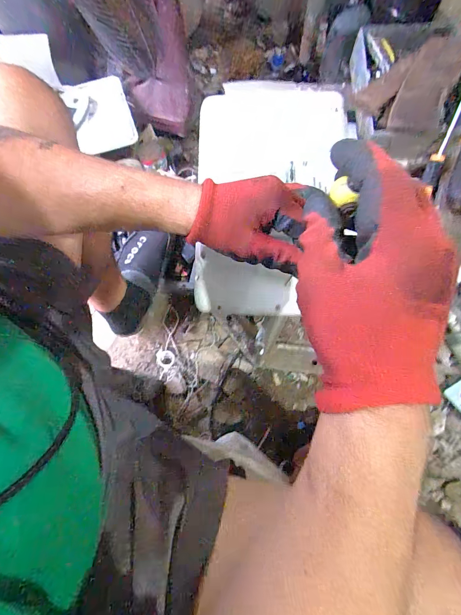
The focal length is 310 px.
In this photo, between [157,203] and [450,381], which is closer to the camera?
[157,203]

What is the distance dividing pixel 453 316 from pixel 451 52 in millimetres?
494

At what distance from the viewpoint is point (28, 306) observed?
1.131ft

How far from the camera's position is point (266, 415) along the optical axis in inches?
28.72

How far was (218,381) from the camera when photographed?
2.469 ft

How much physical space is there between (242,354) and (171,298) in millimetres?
218

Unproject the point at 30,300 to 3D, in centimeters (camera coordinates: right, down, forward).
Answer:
(-22.2, -0.8, 34.5)

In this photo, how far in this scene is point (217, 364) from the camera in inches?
30.06

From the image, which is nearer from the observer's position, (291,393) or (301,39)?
(291,393)

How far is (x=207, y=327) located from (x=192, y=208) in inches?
20.93

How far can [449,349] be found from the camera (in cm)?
73.1

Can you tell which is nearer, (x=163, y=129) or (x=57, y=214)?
(x=57, y=214)

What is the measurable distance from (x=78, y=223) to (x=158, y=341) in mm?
524

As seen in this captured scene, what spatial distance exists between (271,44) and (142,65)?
556mm

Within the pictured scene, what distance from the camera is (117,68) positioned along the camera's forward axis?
0.872 meters

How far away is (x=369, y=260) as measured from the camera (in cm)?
16.1

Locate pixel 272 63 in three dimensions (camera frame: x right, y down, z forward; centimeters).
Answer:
(15.9, -91.8, 117.3)

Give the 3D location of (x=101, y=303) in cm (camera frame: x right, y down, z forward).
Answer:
(-23.2, -0.8, 56.1)

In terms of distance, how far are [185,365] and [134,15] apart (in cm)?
82.7

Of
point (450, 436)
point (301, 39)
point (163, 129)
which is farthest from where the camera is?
point (301, 39)

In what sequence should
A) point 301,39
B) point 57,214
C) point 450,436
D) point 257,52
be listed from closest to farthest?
point 57,214 < point 450,436 < point 301,39 < point 257,52

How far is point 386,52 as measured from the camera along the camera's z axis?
1.605 ft

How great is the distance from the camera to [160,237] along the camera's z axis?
719 mm
